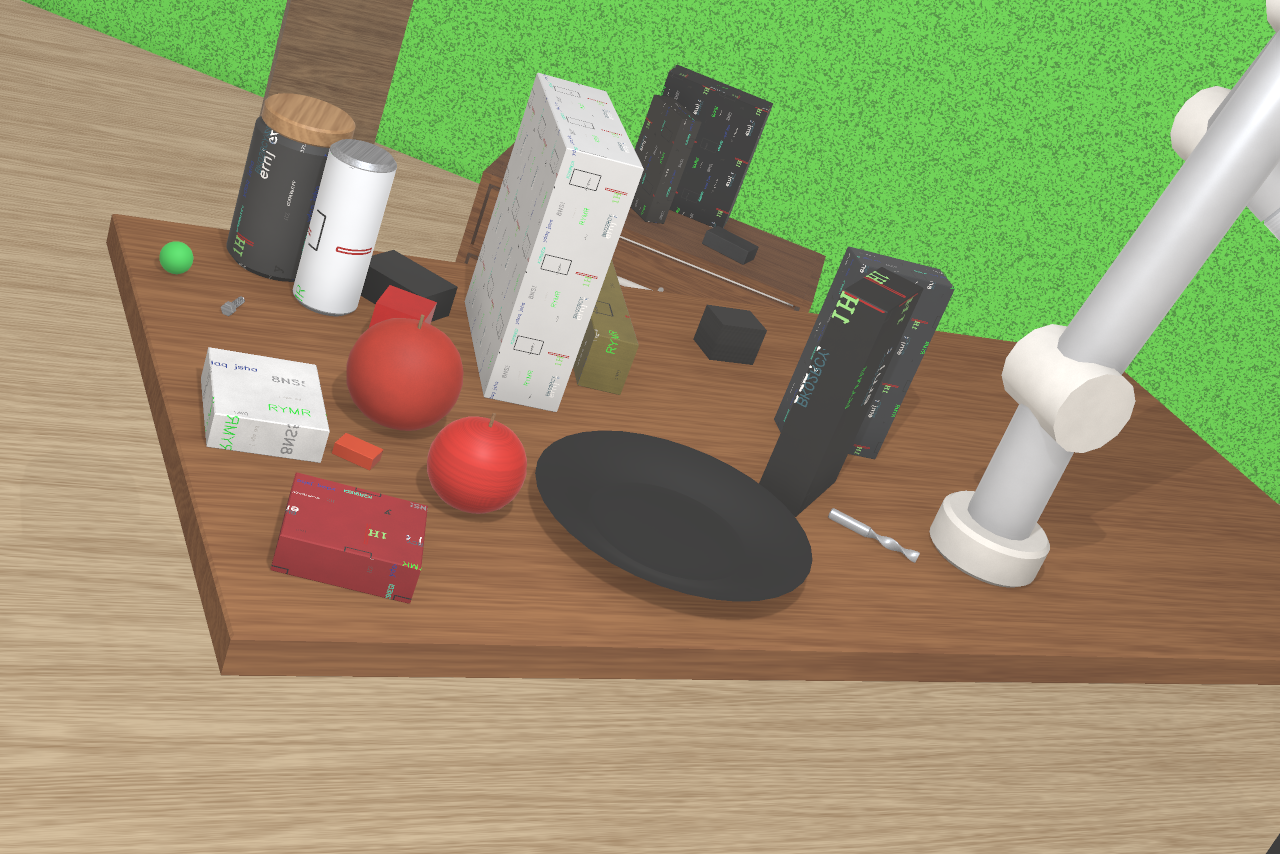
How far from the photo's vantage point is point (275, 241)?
1.301 m

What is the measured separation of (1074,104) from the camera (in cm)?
388.1

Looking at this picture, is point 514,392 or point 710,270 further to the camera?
point 710,270

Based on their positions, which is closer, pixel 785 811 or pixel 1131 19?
pixel 785 811

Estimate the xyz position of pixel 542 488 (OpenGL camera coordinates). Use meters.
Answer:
(-0.068, -0.043, -1.136)

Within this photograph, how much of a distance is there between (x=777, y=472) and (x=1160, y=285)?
12.46 inches

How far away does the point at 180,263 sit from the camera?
126.1 centimetres

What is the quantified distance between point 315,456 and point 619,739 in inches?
55.74

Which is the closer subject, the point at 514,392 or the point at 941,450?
the point at 514,392

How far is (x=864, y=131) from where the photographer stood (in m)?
4.002

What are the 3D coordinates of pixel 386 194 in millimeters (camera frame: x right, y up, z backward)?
(-198, 181, -1266)

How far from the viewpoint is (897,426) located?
1490 millimetres

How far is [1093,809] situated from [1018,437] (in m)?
1.635

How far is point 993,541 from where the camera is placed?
126.9 centimetres

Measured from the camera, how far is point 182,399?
44.07 inches

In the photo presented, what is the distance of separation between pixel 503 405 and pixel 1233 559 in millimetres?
697

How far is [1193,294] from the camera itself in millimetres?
4008

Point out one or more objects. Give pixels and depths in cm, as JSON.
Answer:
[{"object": "box", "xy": [839, 387], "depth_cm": 122.2}]
